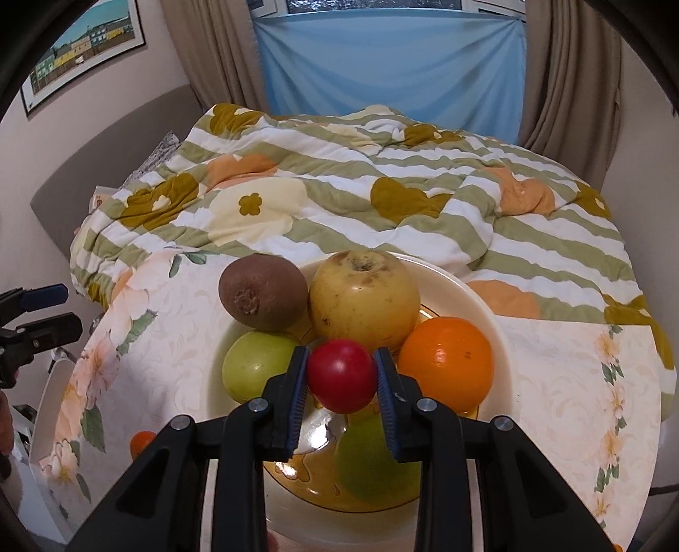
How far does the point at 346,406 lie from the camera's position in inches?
3.96

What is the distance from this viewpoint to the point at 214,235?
0.60 meters

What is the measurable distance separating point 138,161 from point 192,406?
1326 mm

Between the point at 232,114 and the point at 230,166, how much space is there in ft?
1.00

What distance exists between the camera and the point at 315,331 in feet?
0.52

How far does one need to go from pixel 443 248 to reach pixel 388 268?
0.29 metres

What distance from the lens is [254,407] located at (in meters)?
0.07

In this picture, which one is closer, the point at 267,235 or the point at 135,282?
the point at 135,282

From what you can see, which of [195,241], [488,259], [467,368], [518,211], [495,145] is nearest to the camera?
[467,368]

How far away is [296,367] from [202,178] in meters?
0.86

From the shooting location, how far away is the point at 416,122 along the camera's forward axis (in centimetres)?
86.6

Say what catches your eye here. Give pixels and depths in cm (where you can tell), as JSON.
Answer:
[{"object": "yellow apple", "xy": [364, 299], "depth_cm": 13.8}, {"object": "kiwi", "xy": [262, 292], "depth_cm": 13.0}, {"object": "small orange fruit", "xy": [141, 442]}, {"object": "small red fruit", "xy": [341, 374], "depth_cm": 9.9}, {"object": "cream bowl", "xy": [500, 354], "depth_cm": 13.8}]

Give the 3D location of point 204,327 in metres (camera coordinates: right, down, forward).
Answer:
(-0.125, 0.034, 0.215)

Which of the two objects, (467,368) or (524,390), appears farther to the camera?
(524,390)

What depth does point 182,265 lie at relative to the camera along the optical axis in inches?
10.70

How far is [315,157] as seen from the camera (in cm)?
70.5

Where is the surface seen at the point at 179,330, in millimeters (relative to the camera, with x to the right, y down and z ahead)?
(-156, 39, 216)

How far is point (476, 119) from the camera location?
0.93 m
